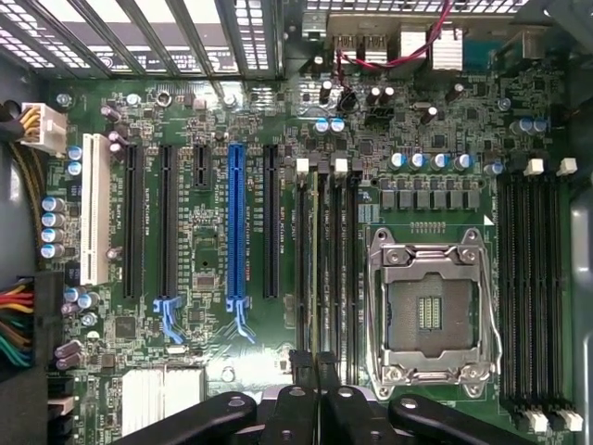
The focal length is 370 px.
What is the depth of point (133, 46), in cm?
18.7
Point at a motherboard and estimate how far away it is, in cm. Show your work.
Pixel: (375, 222)
Endpoints: (44, 254), (568, 254)
Size in the image = 568 - 44 = 524 px
Real size: about 31.6 cm
Distance from the camera = focal length * real size / size in the image = 370 * 31.6 / 524 = 22.3 cm
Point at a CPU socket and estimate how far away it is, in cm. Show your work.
Pixel: (431, 326)
Endpoints: (431, 244), (434, 383)
Size in the image = sqrt((434 - 431)^2 + (383 - 244)^2) = 139 px
Real size: about 8.3 cm
Distance from the camera = focal length * real size / size in the image = 370 * 8.3 / 139 = 22.1 cm
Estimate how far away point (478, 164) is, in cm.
22.6
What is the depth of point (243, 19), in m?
0.161
